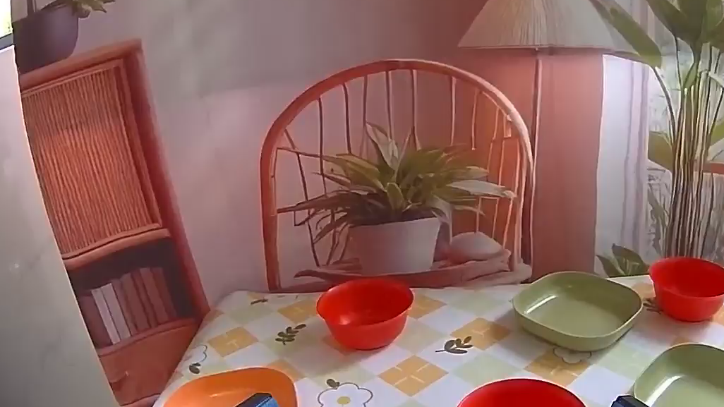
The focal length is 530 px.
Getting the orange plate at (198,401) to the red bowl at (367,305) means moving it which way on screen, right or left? right
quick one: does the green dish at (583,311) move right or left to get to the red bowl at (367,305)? left
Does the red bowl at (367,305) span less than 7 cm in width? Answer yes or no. no
